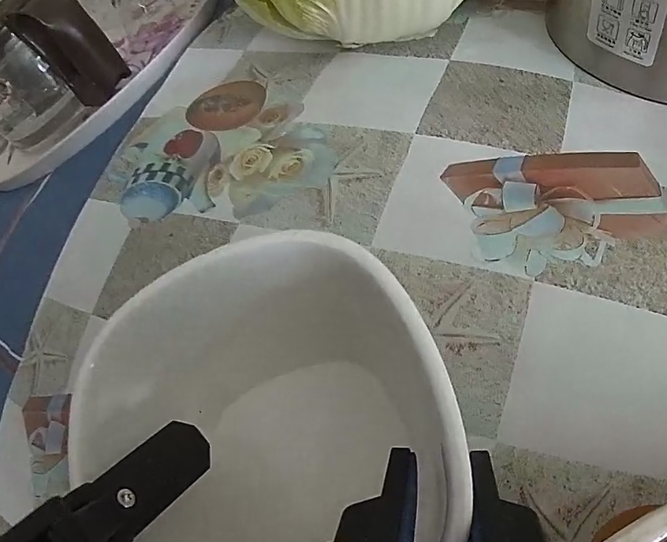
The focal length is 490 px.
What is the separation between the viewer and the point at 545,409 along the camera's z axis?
0.148 metres

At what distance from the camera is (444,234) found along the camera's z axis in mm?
188

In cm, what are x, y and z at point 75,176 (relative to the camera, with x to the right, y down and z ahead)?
(-17.2, -6.6, 28.3)

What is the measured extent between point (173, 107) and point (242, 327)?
186mm

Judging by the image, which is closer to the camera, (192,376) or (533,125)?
(192,376)

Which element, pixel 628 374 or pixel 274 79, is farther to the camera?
pixel 274 79

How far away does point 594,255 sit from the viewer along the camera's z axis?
0.543 feet

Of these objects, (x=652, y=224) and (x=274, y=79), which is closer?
(x=652, y=224)

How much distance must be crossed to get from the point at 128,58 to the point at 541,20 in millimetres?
288

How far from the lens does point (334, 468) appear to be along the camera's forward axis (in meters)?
0.151

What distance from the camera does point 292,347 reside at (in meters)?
0.163

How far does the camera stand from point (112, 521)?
99 mm

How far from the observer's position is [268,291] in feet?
0.469

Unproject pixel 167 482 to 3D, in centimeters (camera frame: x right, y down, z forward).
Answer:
(-4.9, 5.6, 12.1)

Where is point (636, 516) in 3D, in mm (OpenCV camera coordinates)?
(98, 81, 122)

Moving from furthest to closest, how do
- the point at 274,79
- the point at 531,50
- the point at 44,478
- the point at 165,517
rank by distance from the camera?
the point at 274,79 → the point at 531,50 → the point at 44,478 → the point at 165,517

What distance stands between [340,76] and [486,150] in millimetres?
96

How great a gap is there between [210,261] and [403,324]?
6.0 centimetres

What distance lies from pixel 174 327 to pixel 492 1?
260mm

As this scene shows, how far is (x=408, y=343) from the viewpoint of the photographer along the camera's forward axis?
0.106 m

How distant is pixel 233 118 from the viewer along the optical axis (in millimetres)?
256

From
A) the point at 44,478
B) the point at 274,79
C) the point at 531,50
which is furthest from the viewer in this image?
the point at 274,79

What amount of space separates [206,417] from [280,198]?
104 millimetres
